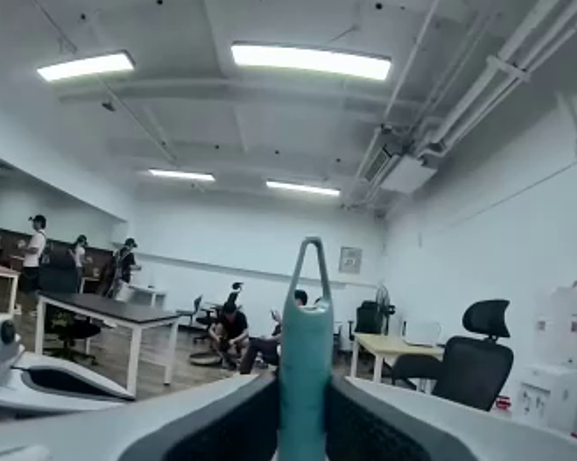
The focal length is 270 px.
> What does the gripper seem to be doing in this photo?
It seems to be holding a teal object with a loop at its top.
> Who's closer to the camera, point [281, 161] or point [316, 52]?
point [316, 52]
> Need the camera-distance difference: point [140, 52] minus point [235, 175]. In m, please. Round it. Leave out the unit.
-2.6
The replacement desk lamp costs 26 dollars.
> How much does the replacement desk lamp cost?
The replacement desk lamp costs 26 dollars.
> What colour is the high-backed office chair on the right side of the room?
Black
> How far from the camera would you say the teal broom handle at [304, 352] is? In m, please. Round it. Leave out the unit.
0.1
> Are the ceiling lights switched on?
Yes, they are on.
